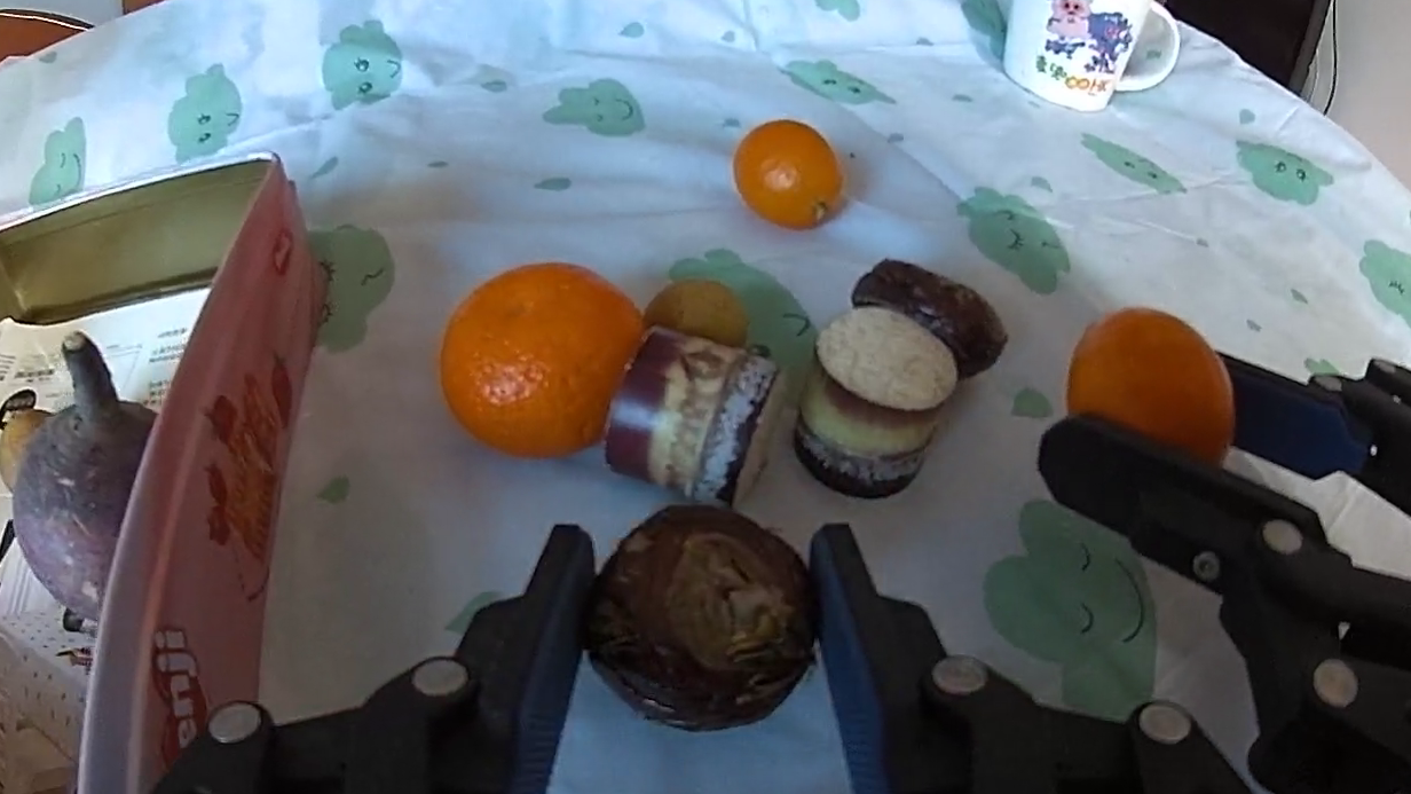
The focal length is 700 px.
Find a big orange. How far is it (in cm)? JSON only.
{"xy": [541, 372], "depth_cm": 14.0}
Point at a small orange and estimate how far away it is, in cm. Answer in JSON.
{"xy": [790, 175], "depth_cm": 22.1}
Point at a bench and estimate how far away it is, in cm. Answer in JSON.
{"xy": [607, 67], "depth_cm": 33.1}
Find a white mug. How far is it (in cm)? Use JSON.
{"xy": [1088, 26], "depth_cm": 32.5}
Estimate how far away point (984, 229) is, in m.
0.237
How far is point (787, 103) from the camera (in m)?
0.308
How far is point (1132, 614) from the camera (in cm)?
13.4
